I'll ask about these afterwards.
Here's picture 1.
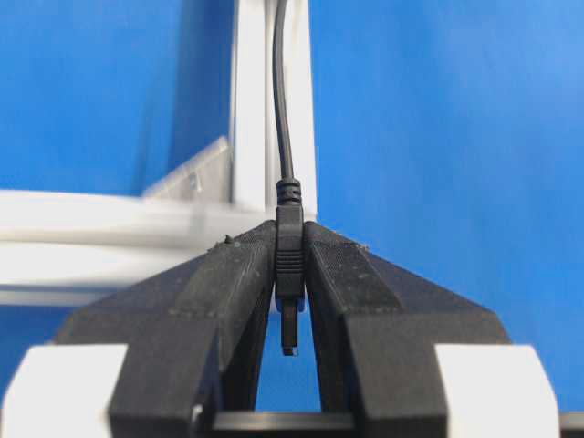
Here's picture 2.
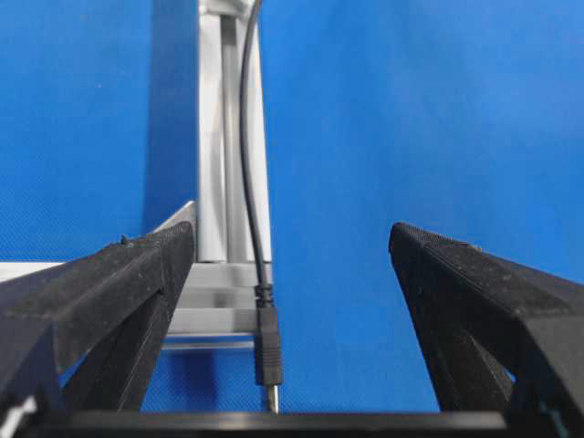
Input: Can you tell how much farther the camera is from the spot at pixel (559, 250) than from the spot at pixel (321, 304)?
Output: 4.2 cm
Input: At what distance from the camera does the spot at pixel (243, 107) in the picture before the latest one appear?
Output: 21.8 cm
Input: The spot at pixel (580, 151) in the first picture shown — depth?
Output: 28.3 cm
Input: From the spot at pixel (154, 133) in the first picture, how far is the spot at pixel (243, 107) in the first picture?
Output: 4.2 cm
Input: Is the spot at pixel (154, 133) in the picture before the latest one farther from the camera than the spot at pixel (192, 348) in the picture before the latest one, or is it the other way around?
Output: the spot at pixel (154, 133) in the picture before the latest one
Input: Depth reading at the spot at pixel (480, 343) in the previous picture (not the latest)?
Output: 6.8 cm
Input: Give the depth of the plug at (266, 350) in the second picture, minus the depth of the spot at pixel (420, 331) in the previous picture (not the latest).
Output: 13.8 cm
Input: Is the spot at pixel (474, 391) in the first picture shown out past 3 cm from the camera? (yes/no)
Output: yes
